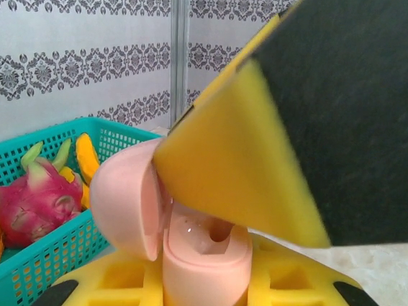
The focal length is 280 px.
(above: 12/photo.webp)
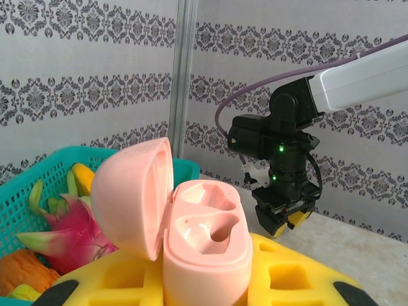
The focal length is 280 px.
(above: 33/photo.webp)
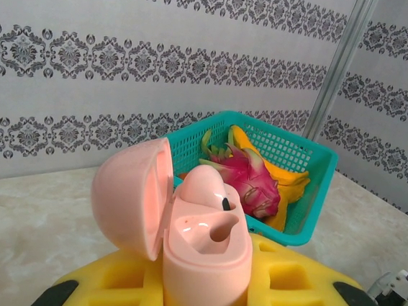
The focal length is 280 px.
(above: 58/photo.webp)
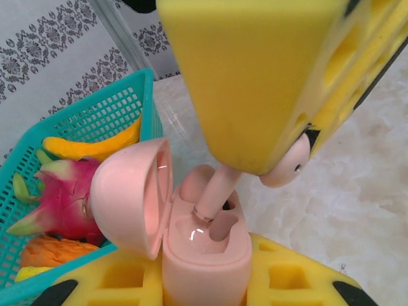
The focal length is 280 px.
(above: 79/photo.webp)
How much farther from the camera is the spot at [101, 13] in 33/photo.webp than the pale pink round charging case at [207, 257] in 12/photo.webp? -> 464 mm
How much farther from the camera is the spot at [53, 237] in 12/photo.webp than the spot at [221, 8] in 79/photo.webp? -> 229 mm
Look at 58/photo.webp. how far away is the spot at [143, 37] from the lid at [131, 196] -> 469 mm
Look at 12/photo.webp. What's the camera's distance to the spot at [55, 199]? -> 356 mm
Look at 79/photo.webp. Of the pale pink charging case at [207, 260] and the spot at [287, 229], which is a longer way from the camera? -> the spot at [287, 229]
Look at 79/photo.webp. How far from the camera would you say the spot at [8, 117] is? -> 480 mm
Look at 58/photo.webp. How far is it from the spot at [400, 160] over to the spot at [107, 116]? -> 702 mm
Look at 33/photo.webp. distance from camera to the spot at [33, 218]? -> 421 mm
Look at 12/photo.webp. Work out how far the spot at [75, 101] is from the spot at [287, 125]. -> 601 mm
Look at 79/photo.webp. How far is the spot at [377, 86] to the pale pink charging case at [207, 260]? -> 395 mm
